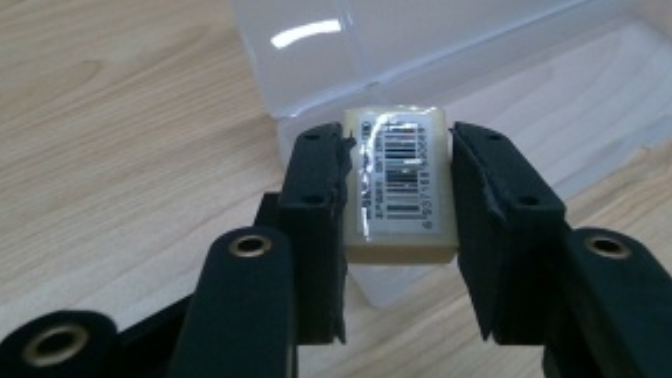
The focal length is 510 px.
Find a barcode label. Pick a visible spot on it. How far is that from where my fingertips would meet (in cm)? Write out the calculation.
Where the fingertips would meet: pixel (391, 171), depth ≈ 11.4 cm
Barcode label: pixel (402, 185), depth ≈ 10.1 cm
Forward = object depth − fingertip depth = 10.1 − 11.4 = -1.3 cm
Right of the fingertips ≈ 0.1 cm
Down from the fingertips ≈ 0.2 cm
Total distance = √(forward² + right² + down²) = √((-1.3)² + 0.1² + 0.2²) = 1.3 cm
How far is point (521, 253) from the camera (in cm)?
7.6
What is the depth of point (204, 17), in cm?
24.7
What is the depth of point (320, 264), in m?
0.079
